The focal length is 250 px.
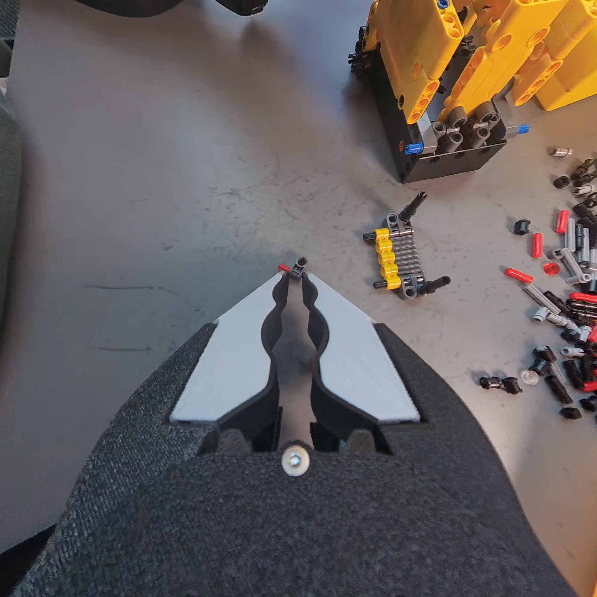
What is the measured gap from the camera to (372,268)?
162 mm

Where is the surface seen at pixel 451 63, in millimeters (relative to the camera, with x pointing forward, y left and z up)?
(160, -98, 150)

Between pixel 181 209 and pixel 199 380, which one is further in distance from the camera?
pixel 181 209

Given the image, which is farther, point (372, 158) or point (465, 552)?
point (372, 158)

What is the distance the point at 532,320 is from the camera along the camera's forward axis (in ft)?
0.518

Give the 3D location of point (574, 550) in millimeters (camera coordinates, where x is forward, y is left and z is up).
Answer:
(136, -150, -136)

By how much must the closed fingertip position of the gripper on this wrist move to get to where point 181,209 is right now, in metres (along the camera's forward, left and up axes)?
(0.013, 0.077, 0.044)

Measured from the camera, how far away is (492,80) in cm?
12.5

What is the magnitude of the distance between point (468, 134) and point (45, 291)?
0.892 ft

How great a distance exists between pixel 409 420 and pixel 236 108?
0.216 meters

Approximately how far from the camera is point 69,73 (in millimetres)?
181

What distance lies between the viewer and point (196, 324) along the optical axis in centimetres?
15.3

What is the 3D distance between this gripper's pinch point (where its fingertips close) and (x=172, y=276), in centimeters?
7.9

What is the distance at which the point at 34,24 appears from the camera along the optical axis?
0.613 ft

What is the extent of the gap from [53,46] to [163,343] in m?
0.237

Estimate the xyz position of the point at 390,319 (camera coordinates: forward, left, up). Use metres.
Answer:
(0.156, -0.057, -0.013)

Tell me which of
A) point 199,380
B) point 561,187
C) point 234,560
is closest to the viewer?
point 234,560

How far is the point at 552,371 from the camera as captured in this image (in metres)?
0.148

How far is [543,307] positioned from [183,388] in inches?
8.00

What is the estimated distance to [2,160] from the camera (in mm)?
145

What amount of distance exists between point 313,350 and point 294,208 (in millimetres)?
94

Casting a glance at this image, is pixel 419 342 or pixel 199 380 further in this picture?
pixel 419 342

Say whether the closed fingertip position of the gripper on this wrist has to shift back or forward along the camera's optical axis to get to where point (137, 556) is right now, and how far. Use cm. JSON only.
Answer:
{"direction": "back", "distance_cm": 11.3}

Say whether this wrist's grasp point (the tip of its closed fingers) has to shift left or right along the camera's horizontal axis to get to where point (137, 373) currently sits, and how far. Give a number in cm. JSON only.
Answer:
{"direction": "left", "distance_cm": 9.4}

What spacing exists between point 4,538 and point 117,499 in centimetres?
16.6

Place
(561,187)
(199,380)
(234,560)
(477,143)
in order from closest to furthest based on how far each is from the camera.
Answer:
(234,560), (199,380), (477,143), (561,187)

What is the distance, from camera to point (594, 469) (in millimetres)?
143
